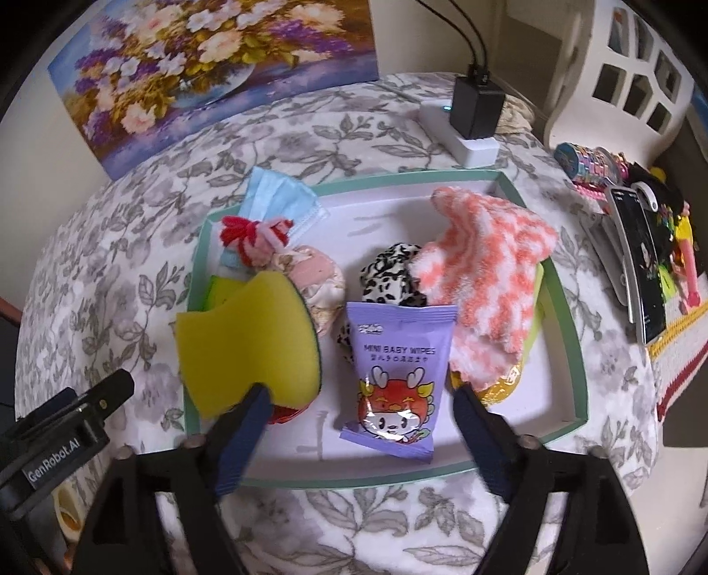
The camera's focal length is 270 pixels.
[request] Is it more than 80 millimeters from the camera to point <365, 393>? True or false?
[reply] True
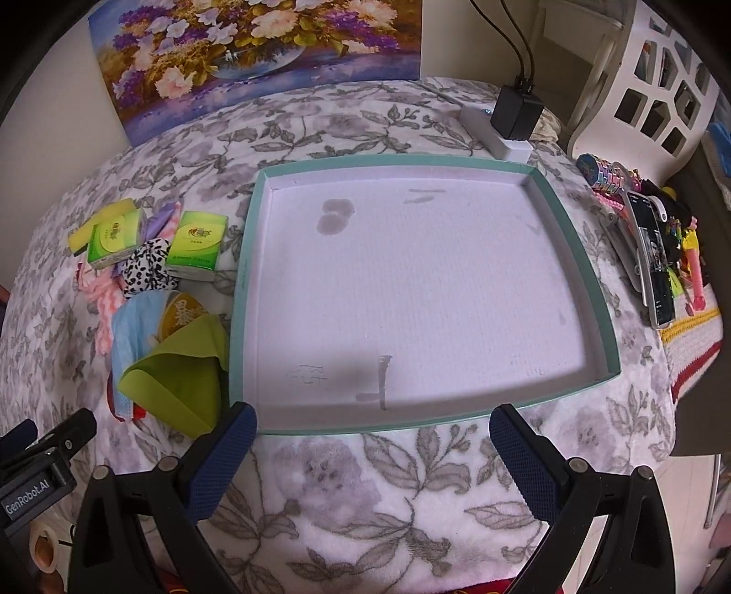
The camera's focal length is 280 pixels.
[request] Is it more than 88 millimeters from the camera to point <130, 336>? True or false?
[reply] True
